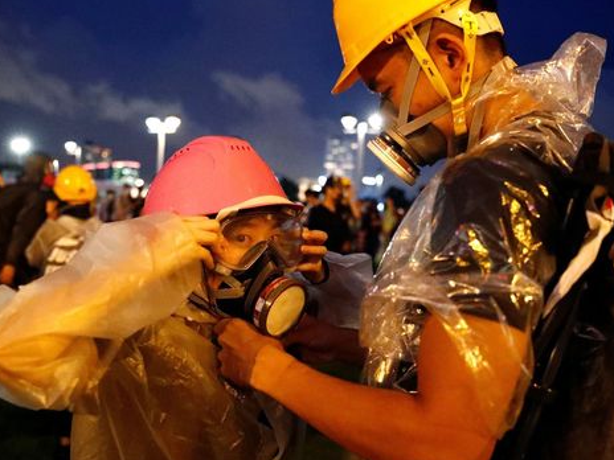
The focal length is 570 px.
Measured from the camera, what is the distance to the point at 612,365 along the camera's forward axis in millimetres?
1289

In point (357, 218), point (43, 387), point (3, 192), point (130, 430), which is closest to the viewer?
point (43, 387)

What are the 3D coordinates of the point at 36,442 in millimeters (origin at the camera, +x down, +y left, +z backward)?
(1694, 2160, -4561)

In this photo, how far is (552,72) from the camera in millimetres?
1534

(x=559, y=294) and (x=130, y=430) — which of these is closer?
(x=559, y=294)

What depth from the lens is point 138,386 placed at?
1676 millimetres

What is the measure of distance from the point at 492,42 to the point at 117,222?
1097mm

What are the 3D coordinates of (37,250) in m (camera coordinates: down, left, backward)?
(0.18, 2.37, -5.00)

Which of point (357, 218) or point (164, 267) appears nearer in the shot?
point (164, 267)

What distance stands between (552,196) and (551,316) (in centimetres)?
24

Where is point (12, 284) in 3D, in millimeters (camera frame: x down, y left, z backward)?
(556, 2980, -5755)

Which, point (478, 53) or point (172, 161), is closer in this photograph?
point (478, 53)

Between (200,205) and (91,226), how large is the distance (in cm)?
348

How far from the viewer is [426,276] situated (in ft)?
3.82

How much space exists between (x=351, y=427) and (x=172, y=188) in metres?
1.01

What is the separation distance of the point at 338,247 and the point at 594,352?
344 inches

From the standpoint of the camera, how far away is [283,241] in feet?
6.24

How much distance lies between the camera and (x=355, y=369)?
6.89 meters

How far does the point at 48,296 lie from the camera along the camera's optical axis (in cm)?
132

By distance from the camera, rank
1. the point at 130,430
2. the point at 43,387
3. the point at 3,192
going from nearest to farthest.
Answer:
the point at 43,387 → the point at 130,430 → the point at 3,192

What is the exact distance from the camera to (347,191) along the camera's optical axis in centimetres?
1100

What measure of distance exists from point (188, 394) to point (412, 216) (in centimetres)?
91

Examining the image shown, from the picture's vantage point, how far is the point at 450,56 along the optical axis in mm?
1492
